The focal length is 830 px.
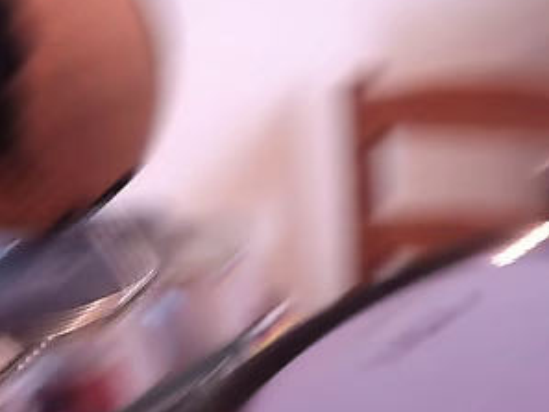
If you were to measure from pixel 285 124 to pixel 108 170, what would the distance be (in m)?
0.41

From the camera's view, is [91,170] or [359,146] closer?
[91,170]

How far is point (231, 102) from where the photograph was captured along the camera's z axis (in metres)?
0.86

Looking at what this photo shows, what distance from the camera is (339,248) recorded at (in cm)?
98.9

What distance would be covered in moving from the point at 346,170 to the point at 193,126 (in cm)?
17.6

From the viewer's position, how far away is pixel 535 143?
0.76m

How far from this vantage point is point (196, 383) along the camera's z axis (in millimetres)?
596

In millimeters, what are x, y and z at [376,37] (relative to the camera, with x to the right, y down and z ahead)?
(115, -193, 991)

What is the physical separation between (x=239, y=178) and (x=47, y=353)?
1.258 feet

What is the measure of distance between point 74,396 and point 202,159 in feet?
1.16

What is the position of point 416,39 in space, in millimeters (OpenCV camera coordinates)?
(169, -199, 1040)

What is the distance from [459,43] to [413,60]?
9.0cm

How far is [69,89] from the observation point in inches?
18.52

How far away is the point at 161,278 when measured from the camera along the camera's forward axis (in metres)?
0.61

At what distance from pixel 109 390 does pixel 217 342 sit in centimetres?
9.6

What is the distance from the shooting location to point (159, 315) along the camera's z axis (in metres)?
0.59

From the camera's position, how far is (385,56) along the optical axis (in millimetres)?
1005

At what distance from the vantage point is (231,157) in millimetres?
865

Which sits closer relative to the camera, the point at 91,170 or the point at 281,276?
the point at 91,170

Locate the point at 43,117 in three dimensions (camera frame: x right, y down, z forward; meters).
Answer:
(-0.131, -0.050, 0.467)
